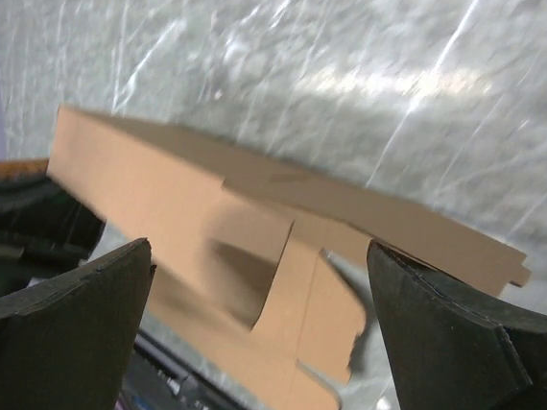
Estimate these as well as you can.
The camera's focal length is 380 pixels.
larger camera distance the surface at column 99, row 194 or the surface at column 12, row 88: surface at column 12, row 88
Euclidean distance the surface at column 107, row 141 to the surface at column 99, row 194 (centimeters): 3
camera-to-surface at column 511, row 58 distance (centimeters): 17
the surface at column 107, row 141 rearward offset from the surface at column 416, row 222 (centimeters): 4
